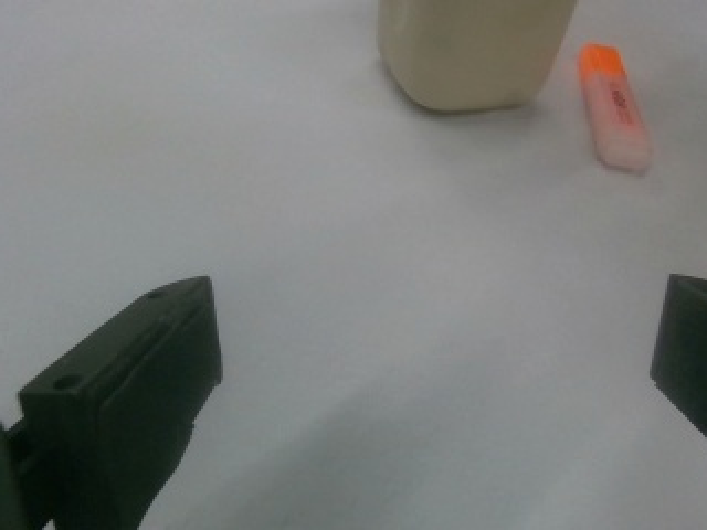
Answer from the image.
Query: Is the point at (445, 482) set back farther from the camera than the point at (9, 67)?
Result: no
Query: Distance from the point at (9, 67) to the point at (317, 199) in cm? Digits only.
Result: 18.0
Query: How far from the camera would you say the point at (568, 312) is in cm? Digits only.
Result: 17.1
